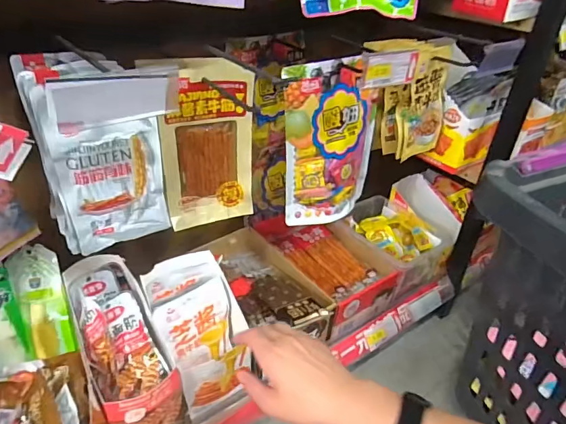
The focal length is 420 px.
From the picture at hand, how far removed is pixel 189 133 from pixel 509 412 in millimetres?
612

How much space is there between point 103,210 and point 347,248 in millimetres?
488

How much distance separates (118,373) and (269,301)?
24.3cm

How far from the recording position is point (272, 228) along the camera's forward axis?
0.836 meters

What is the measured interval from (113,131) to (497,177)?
44.6cm

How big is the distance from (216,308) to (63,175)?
0.932 feet

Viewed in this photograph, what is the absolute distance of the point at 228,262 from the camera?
82.3cm

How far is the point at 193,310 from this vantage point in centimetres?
58.9

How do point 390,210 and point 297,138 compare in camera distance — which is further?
point 390,210

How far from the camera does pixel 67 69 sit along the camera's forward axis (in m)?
0.466

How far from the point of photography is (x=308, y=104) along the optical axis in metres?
0.588

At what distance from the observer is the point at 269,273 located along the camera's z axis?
2.502 ft

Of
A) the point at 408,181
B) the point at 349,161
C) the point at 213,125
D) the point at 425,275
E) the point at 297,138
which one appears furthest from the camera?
the point at 408,181

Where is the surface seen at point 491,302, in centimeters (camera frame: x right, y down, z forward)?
(30.7, 13.3, 61.6)

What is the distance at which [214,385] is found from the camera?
599 millimetres

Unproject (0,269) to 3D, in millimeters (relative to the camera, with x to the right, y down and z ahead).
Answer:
(-377, 77, 560)

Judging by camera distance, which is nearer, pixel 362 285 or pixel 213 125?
pixel 213 125

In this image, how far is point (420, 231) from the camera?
32.88 inches

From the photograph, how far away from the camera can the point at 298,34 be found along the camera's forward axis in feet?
2.407

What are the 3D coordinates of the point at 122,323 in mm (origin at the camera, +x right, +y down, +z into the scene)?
(-219, 151, 571)

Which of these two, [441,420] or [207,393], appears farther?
[207,393]

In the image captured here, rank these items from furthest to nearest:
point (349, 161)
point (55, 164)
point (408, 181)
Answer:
point (408, 181) > point (349, 161) > point (55, 164)

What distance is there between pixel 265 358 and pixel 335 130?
356mm
